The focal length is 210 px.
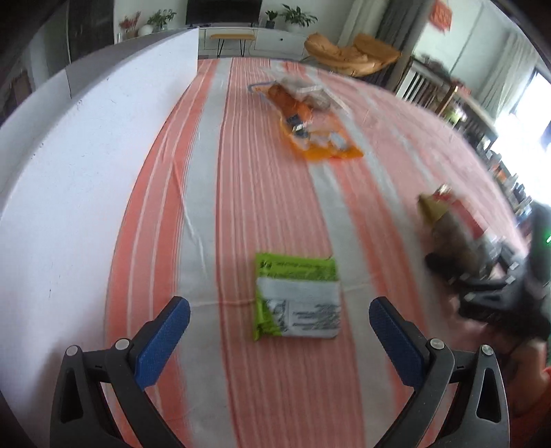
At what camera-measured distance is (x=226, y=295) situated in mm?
124

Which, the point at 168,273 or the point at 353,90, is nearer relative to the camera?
the point at 168,273

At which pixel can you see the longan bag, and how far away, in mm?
(448,231), 139 mm

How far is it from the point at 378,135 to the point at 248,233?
25.5 centimetres

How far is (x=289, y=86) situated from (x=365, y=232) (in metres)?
0.190

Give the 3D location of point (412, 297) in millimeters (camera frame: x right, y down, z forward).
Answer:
(112, 51, 147)

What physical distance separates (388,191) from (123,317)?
261mm

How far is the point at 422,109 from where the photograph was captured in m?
0.469

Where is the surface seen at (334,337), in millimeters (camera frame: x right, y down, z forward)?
(36, 65, 122)

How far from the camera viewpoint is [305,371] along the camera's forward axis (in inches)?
4.30

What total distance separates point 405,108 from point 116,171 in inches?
23.59

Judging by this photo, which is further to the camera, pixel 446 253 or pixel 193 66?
pixel 193 66

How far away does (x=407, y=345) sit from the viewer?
6.4 centimetres

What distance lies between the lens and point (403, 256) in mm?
164

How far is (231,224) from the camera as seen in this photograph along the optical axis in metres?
0.148

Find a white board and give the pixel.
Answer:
(69, 172)

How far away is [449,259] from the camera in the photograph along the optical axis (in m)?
0.141

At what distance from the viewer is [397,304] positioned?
14.1cm
